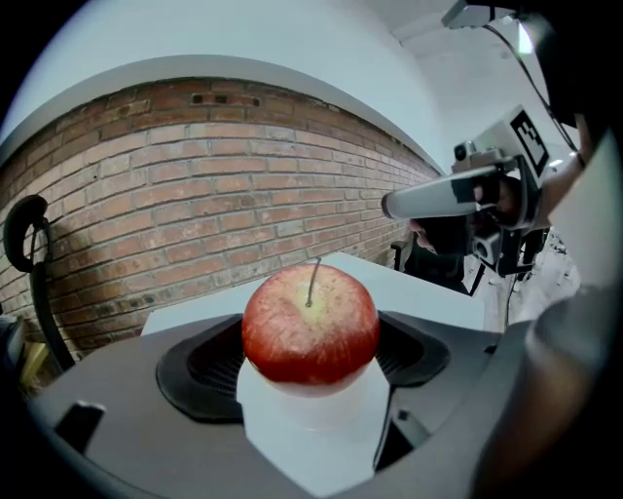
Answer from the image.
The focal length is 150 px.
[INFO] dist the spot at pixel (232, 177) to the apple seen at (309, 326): 0.474 meters
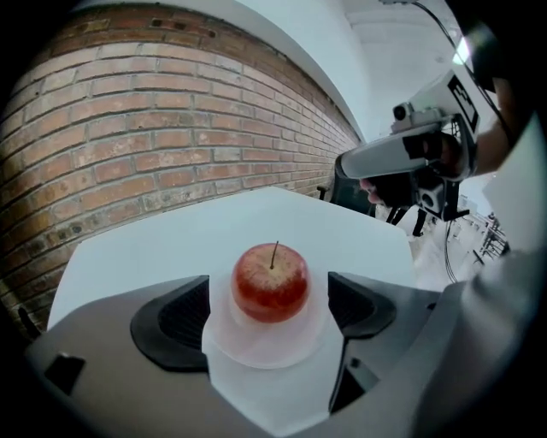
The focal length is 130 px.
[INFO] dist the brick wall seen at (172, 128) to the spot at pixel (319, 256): 0.489 meters
